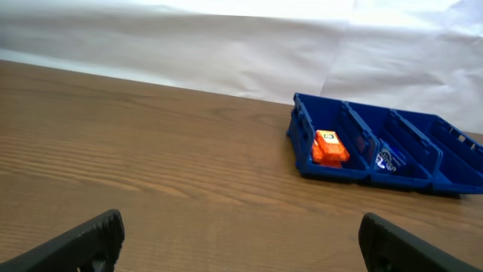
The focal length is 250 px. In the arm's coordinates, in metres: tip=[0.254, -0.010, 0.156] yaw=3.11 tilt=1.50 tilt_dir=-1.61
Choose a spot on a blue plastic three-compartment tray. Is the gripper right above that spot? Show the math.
Blue plastic three-compartment tray: pixel (327, 116)
Spot straight below the gripper: below the picture
Gap right in the picture ≈ 0.178 m
Gap up in the picture ≈ 0.389 m
Picture right, in the arm's axes = (cos(yaw), sin(yaw)) = (cos(3.11), sin(3.11)) = (-1.000, 0.032)
Picture up, in the arm's axes = (-sin(yaw), cos(yaw)) = (-0.032, -1.000)
Move = gap right × picture right + gap up × picture up = 0.178 × (-1.000, 0.032) + 0.389 × (-0.032, -1.000) = (-0.190, -0.383) m
Goal = tip + move = (0.254, -0.010) + (-0.190, -0.383) = (0.064, -0.393) m
Length of the move = √((-0.190)² + (-0.383)²) = 0.428 m
Lined up (within 0.02 m)? 0.428 ≥ 0.02, so no
